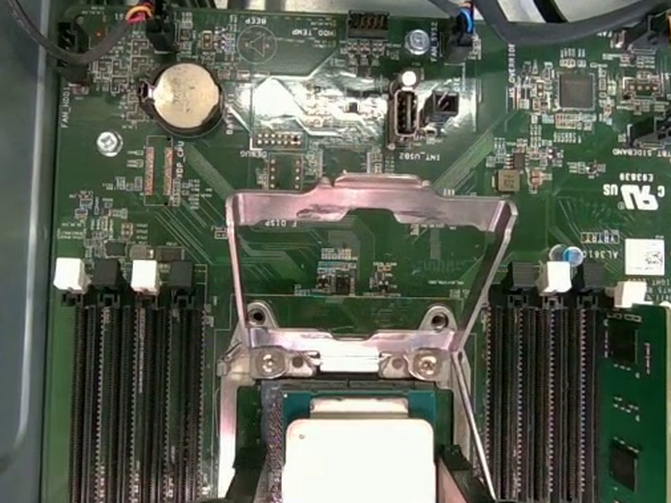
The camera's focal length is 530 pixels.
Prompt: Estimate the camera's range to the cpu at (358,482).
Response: 145 millimeters

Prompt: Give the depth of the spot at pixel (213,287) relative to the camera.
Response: 159 millimeters

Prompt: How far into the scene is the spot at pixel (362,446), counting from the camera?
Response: 146 millimeters

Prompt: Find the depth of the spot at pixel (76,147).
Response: 158 millimeters

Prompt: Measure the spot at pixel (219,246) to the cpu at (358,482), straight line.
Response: 79 millimeters

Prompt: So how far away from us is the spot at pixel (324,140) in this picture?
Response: 164 millimeters

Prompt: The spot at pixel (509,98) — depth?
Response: 168 millimeters

